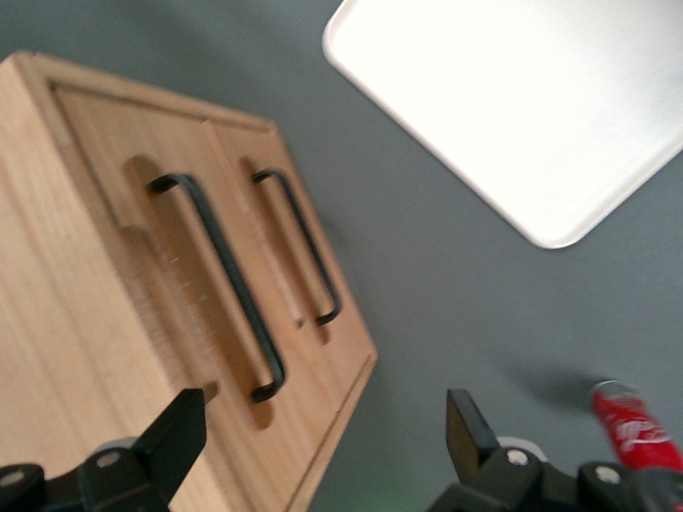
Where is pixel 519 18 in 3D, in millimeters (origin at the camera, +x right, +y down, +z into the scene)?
(182, -250, 428)

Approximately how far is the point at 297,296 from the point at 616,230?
0.35 meters

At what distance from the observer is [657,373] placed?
1.532 ft

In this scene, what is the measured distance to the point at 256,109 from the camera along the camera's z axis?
1.731 ft

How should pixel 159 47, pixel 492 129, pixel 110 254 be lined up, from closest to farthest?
pixel 110 254 < pixel 492 129 < pixel 159 47

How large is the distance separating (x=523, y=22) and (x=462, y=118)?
0.364 feet

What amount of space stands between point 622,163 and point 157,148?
45.1cm

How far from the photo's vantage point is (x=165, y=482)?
0.11 meters

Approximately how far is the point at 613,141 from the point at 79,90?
18.93 inches

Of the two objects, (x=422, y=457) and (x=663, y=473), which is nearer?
(x=663, y=473)

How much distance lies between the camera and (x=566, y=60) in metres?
0.42

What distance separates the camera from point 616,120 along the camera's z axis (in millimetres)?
425

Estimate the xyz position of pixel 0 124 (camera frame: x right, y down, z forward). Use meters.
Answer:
(-0.191, -0.073, 0.225)

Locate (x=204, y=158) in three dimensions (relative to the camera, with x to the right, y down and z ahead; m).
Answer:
(-0.120, -0.083, 0.345)

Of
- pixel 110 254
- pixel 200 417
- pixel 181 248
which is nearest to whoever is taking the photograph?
pixel 200 417

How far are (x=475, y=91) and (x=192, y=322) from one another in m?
0.38

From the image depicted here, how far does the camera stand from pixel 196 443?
135mm

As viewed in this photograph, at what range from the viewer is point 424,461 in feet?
1.89

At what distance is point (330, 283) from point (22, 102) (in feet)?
0.93

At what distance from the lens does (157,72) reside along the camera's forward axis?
0.55 metres

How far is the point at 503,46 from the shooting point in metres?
0.44

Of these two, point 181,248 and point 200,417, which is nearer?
point 200,417

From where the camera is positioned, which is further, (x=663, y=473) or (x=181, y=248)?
(x=181, y=248)
